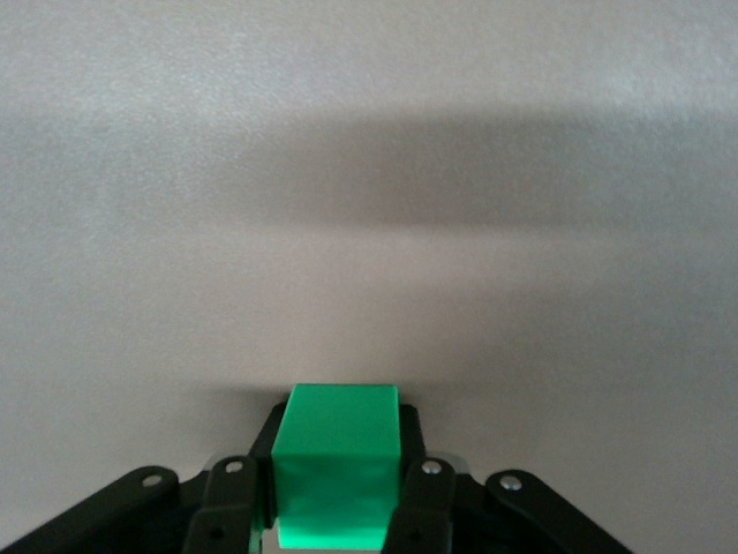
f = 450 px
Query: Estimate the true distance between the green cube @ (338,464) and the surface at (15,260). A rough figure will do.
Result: approximately 11 centimetres
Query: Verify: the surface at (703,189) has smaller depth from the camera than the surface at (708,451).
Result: yes
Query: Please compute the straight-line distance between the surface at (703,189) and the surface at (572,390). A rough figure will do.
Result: approximately 7 centimetres
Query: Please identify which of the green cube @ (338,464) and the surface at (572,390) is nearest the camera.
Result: the green cube @ (338,464)
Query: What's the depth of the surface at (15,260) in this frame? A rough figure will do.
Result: approximately 13 centimetres
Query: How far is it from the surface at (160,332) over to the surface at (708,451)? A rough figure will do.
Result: approximately 18 centimetres
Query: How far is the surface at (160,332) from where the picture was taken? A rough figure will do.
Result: approximately 14 centimetres
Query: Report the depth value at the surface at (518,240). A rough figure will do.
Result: approximately 13 centimetres
